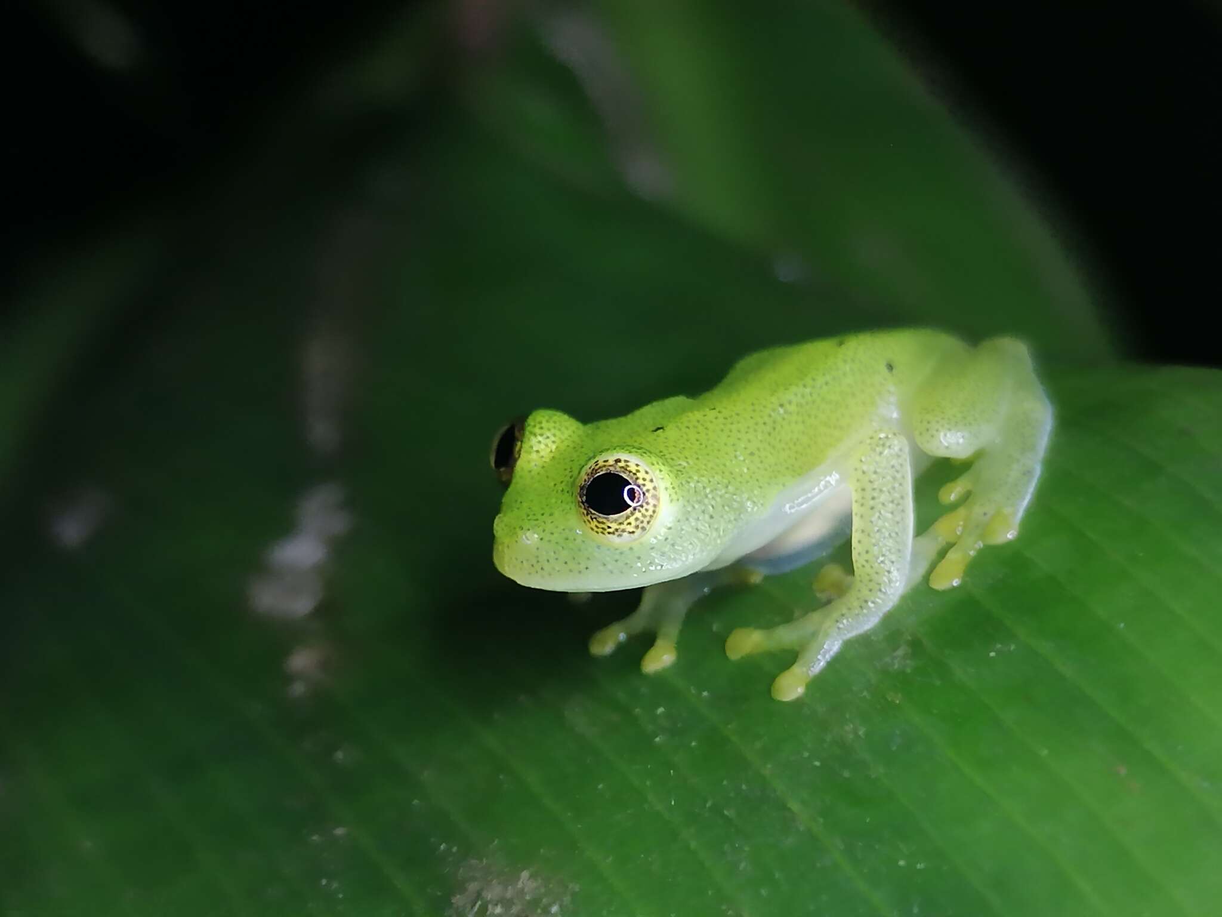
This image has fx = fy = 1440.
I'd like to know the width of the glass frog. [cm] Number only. 1.2
